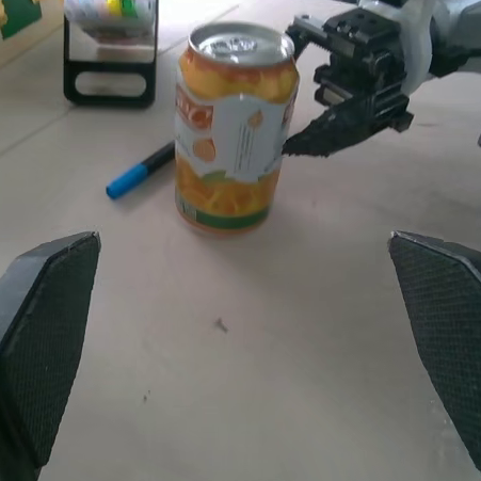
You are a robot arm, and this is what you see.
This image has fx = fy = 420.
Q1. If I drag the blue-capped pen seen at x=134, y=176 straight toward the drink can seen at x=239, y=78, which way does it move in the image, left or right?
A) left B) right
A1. B) right

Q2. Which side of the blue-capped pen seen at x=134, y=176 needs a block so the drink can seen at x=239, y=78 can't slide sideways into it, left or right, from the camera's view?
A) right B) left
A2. A) right

